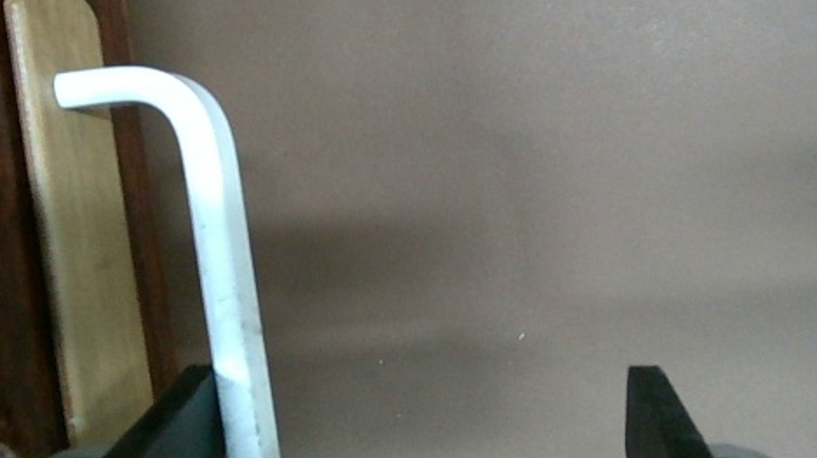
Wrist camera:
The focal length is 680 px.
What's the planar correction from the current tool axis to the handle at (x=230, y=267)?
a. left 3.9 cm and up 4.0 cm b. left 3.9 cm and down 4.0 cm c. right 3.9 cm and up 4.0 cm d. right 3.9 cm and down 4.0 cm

a

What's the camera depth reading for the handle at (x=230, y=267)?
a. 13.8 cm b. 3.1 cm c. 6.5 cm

a

